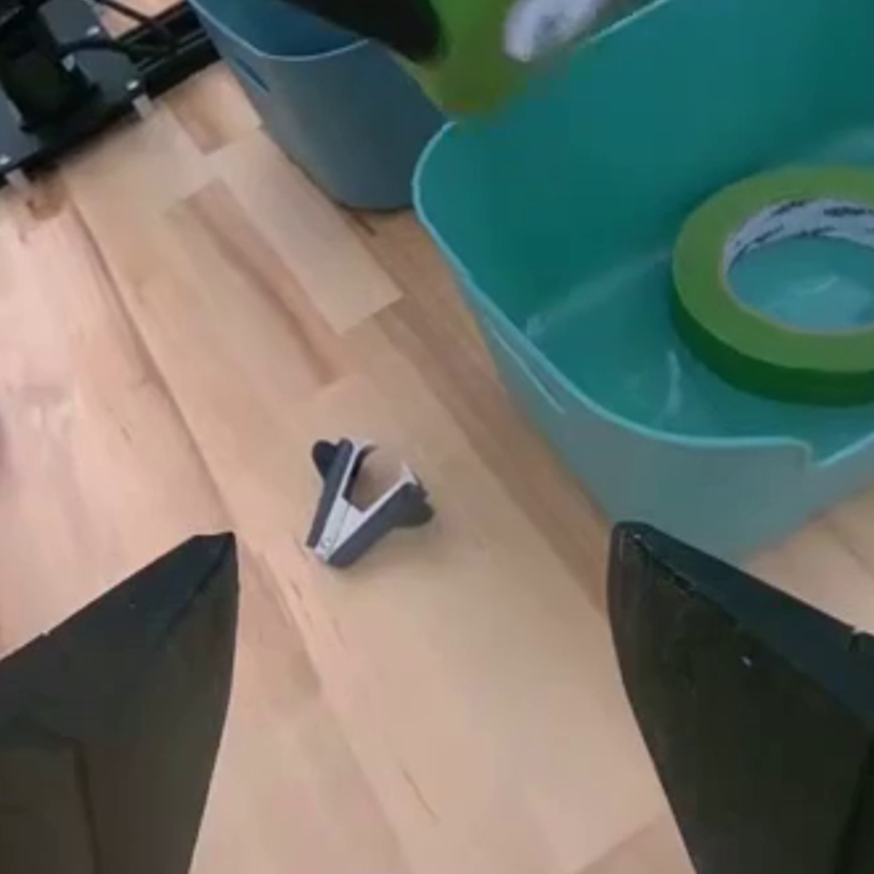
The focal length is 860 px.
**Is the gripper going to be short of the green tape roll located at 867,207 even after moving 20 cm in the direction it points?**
yes

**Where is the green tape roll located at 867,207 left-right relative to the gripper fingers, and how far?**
8.6 in right.

